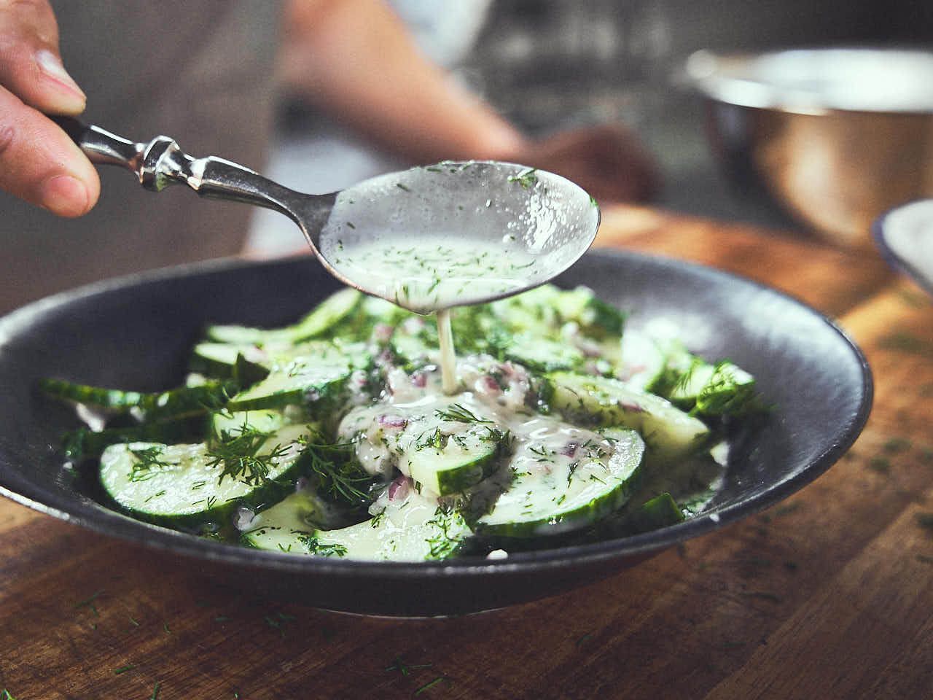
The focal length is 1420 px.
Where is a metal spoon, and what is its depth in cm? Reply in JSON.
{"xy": [393, 214], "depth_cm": 38.5}
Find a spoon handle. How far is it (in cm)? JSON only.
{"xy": [176, 167], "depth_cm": 36.0}
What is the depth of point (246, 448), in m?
0.358
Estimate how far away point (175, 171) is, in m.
0.360
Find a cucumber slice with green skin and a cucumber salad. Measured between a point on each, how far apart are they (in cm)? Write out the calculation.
Cucumber slice with green skin: pixel (367, 537), depth ≈ 33.3 cm
Cucumber salad: pixel (416, 442), depth ≈ 34.5 cm
Offset in the image plane ≈ 2.5 cm
Depth offset = 34.5 - 33.3 = 1.2 cm
Distance = √(offset in the image plane² + depth offset²) = √(2.5² + 1.2²) = 2.8 cm
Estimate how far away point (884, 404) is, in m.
0.448
